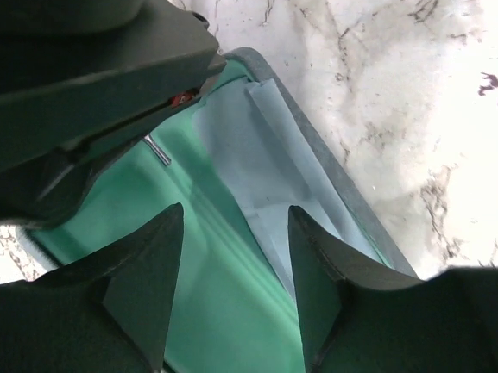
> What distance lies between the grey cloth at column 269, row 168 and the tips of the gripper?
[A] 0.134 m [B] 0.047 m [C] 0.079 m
B
